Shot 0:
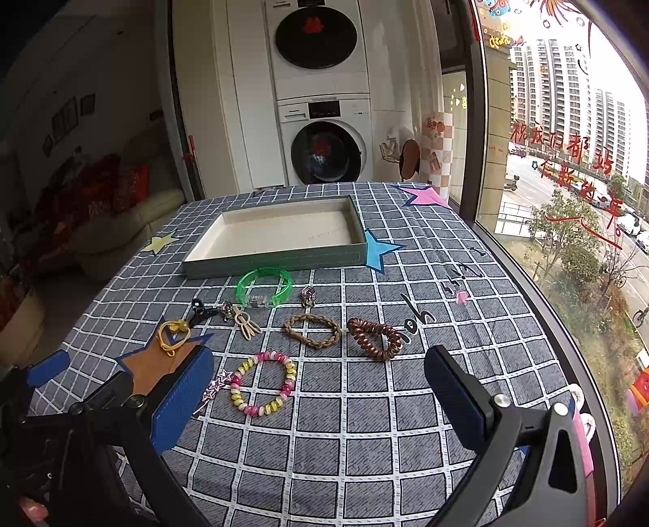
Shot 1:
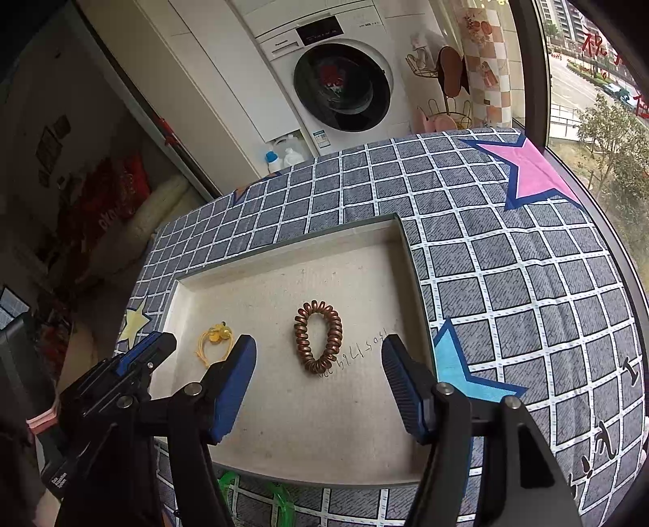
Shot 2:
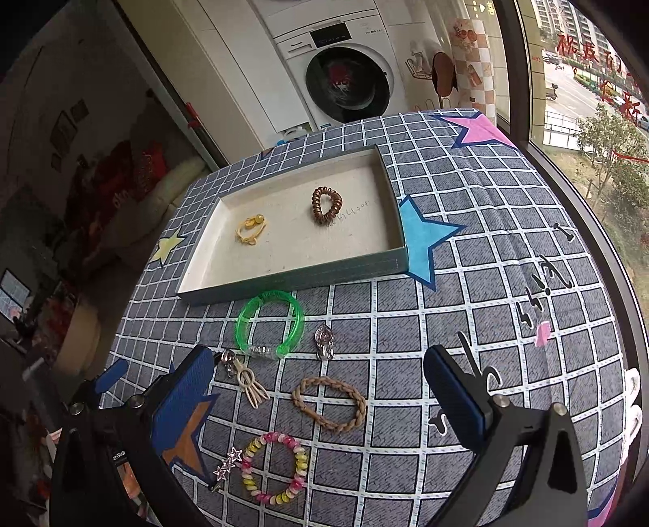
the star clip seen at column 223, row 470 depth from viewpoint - 0.172 m
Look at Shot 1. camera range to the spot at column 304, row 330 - 0.201 m
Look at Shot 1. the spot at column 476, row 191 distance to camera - 0.226 m
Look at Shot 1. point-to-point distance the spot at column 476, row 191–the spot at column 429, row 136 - 0.142 m
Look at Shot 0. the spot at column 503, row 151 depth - 0.878 m
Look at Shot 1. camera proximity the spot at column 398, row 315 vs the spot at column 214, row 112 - the spot at column 398, row 315
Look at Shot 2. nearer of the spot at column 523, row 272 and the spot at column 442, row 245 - the spot at column 523, row 272
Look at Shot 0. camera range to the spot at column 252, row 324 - 0.285 m
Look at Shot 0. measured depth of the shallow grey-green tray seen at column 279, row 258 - 0.351 m
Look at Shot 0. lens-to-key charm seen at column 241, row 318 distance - 0.293 m
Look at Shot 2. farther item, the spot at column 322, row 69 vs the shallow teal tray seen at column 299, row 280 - the spot at column 322, row 69
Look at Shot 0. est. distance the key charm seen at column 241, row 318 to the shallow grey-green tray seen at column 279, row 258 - 0.105 m
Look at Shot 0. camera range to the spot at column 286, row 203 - 0.512 m
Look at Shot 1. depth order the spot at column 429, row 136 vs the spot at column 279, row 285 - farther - the spot at column 429, row 136
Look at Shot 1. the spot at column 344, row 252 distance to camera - 0.247 m
